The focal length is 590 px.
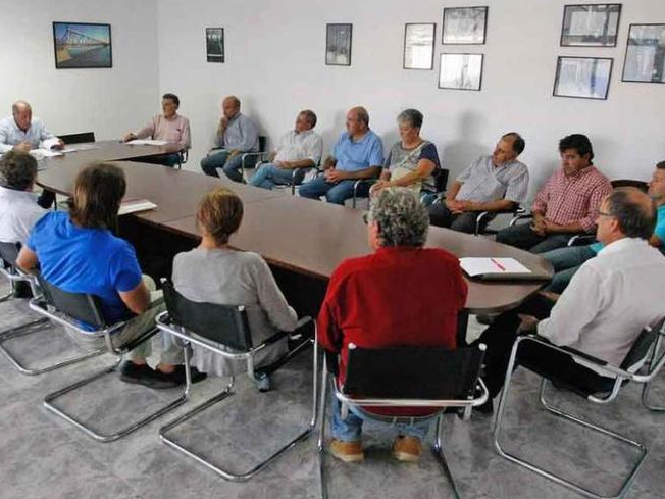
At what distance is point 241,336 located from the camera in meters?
2.20

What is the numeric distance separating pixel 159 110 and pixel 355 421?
6438 millimetres

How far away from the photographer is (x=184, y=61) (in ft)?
24.3

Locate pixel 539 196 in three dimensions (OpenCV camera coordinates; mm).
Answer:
(1486, -382, 4313)

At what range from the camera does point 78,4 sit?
22.2 ft

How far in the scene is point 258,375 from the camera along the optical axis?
8.30 ft

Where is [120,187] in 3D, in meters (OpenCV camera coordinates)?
(-0.93, -0.27, 2.58)

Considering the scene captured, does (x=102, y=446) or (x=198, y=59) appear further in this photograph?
(x=198, y=59)

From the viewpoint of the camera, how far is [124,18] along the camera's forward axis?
285 inches

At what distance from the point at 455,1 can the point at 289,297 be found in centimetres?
334

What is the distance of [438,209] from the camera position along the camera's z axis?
15.1 ft

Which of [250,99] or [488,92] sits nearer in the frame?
[488,92]

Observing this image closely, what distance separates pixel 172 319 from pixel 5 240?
1.24 m

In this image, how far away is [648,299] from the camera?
7.16 ft

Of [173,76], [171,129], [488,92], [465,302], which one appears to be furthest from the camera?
[173,76]

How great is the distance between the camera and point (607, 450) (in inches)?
103

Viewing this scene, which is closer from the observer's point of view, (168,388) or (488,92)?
(168,388)

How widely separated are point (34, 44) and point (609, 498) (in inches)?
271

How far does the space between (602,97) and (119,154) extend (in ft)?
13.2

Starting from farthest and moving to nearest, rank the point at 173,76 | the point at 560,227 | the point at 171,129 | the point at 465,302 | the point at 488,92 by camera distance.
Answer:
the point at 173,76 → the point at 171,129 → the point at 488,92 → the point at 560,227 → the point at 465,302

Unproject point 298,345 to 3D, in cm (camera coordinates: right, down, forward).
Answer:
(-15, 41, 255)

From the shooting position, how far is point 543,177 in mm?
4965

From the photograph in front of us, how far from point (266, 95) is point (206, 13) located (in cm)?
135
